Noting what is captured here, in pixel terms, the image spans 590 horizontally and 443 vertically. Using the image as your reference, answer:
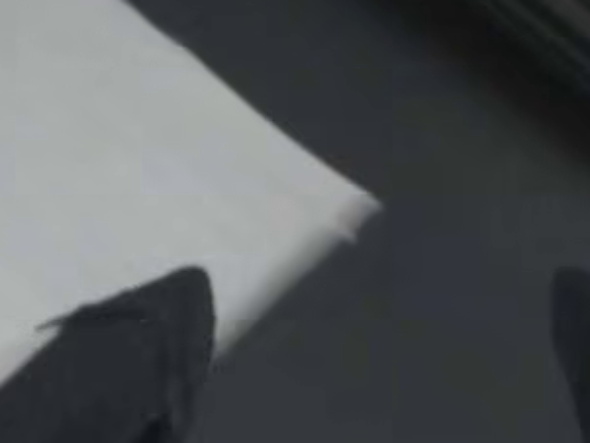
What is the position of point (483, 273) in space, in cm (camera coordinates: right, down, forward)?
(4.6, 1.3, 30.1)

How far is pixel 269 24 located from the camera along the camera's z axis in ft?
0.941

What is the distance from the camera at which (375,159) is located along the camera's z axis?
0.961 ft

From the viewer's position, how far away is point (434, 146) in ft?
0.994

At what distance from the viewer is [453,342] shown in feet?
0.958

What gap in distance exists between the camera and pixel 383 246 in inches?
11.35

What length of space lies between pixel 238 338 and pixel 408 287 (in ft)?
0.155

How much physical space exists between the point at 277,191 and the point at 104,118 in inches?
1.62

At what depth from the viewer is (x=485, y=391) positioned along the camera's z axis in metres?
0.293

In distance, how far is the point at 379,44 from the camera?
0.302 meters

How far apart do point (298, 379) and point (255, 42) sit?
76mm

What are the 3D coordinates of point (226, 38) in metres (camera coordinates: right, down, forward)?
(-0.015, -0.040, 0.280)

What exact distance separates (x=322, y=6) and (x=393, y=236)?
0.056 metres

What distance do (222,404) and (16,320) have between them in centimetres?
4.6

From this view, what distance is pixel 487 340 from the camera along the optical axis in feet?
0.976

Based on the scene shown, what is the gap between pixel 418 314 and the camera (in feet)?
0.948

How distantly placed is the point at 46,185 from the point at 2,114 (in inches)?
0.62

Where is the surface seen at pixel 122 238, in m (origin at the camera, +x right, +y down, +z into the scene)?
(-0.035, 0.003, 0.255)
